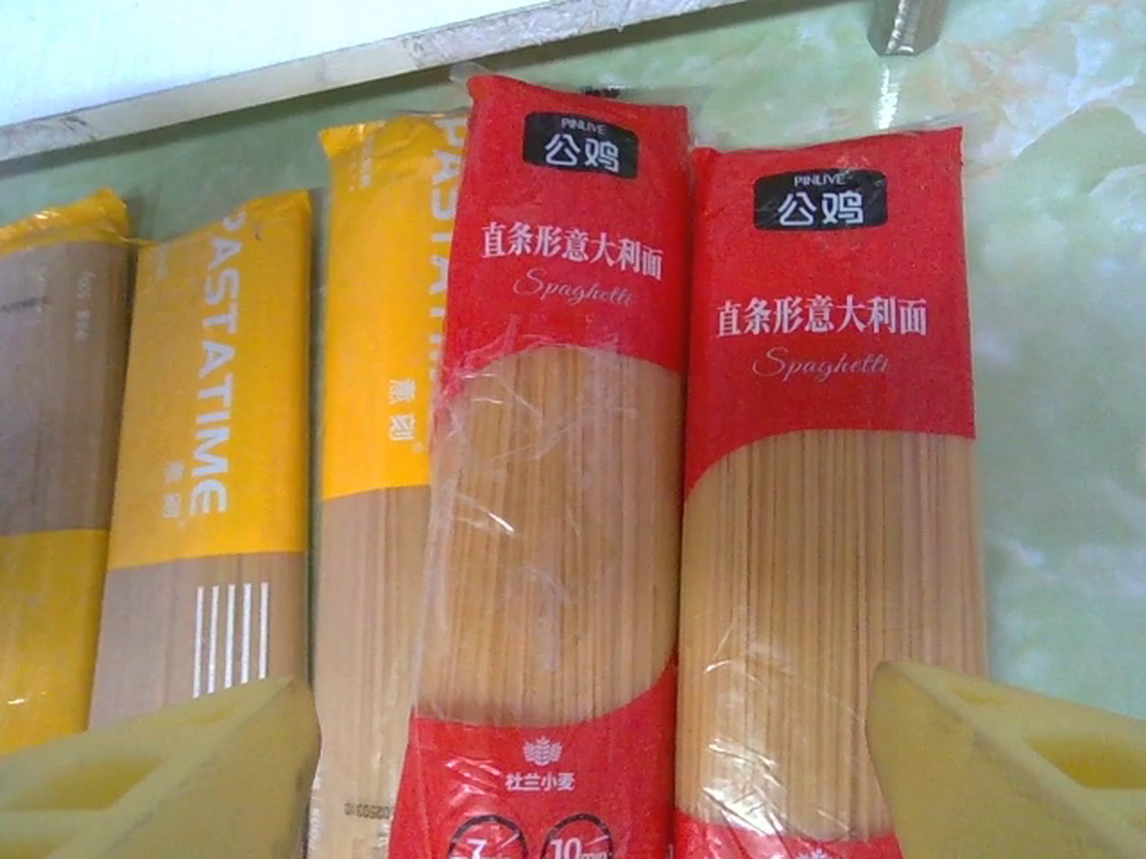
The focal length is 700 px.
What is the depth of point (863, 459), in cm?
20.1
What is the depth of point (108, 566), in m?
0.268
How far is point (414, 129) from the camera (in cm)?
27.0
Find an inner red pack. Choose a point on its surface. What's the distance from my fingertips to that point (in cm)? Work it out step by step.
Where the fingertips would meet: at (591, 703), depth ≈ 9.3 cm
Inner red pack: at (829, 281), depth ≈ 21.2 cm
Ahead = object depth - fingertip depth = 21.2 - 9.3 = 11.9 cm
Right of the fingertips ≈ 7.5 cm
Down from the fingertips ≈ -8.2 cm
Straight-line distance = sqrt(ahead^2 + right^2 + down^2) = sqrt(11.9^2 + 7.5^2 + (-8.2)^2) = 16.3 cm
